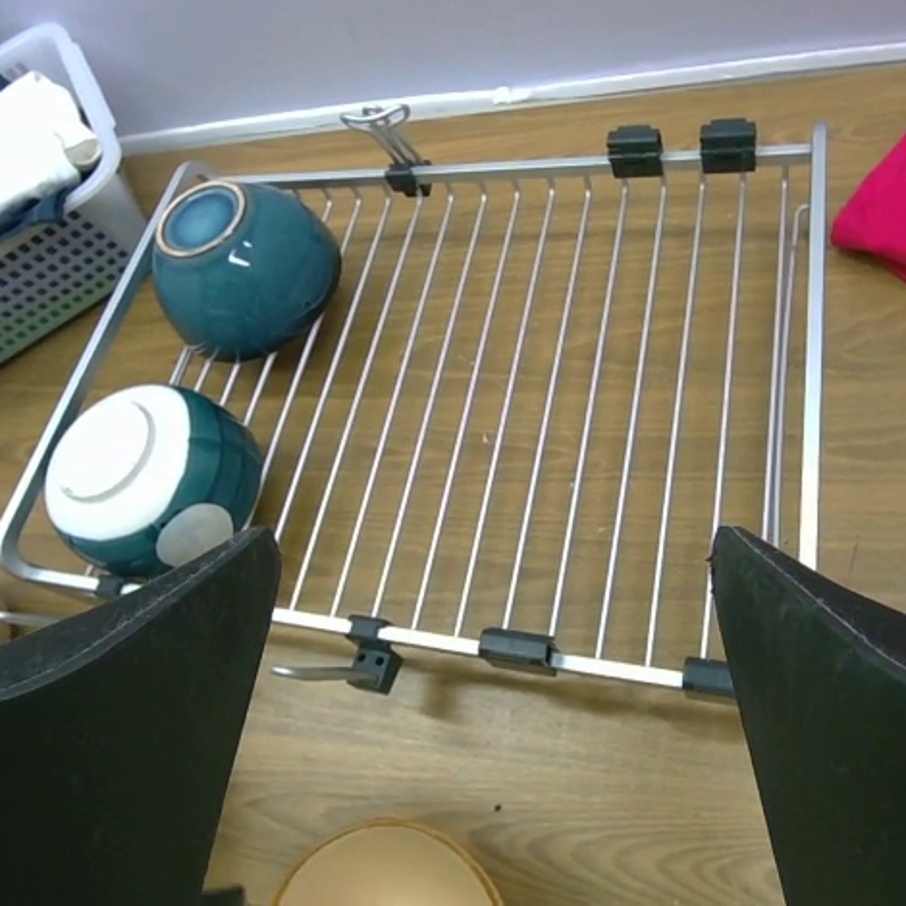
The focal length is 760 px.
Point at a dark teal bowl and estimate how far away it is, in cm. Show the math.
Position in the image: (247, 272)
Edge pixels: (151, 270), (340, 270)
Apparent size = 340 - 151 = 189 px
Real size ≈ 11.3 cm
Depth = focal length · real size / apparent size = 760 · 11.3 / 189 = 45.4 cm
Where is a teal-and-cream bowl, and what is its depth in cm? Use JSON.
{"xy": [151, 479], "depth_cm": 38.7}
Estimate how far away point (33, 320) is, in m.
0.588
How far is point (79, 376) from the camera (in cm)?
44.5
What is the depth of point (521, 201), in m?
0.554
